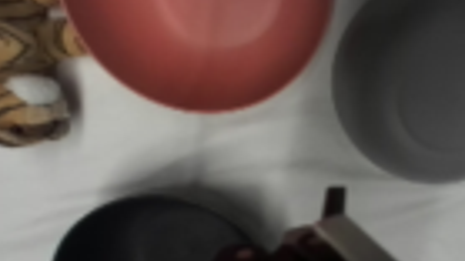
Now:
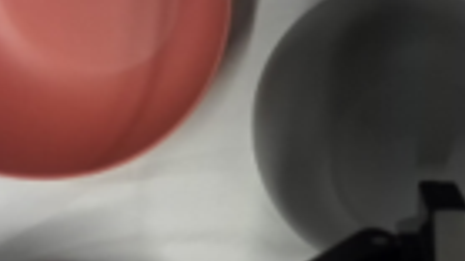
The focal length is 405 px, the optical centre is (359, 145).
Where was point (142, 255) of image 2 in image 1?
[253, 179]
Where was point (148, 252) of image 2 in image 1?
[258, 177]
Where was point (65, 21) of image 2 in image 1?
[207, 10]
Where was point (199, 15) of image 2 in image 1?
[301, 2]
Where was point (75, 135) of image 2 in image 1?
[220, 87]
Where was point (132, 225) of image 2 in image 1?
[247, 157]
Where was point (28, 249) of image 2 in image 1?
[176, 174]
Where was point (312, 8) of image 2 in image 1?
out of view
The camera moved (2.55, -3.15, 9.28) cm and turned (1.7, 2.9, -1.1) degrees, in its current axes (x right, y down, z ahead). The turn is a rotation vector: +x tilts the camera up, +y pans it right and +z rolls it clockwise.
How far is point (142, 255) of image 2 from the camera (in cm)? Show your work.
In image 1: (253, 179)
Lens distortion: small
Corrected for the turn = (253, 179) rotated by (-1.7, -2.9, 1.1) degrees = (230, 189)
Disparity in x = 230 - 142 = 88 px
Pixels from centre = 230 - 359 = -129 px
Depth = (focal length * move right - pixels from centre * move ahead) / disparity = (405 * 2.55 - (-129) * 9.28) / 88 = (1032.75 - (-1197.12)) / 88 = 2229.87 / 88 = 25.3 cm
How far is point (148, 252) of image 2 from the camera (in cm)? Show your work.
In image 1: (258, 177)
Lens distortion: small
Corrected for the turn = (258, 177) rotated by (-1.7, -2.9, 1.1) degrees = (235, 187)
Disparity in x = 235 - 148 = 87 px
Pixels from centre = 235 - 359 = -124 px
Depth = (focal length * move right - pixels from centre * move ahead) / disparity = (405 * 2.55 - (-124) * 9.28) / 87 = (1032.75 - (-1150.72)) / 87 = 2183.47 / 87 = 25.1 cm
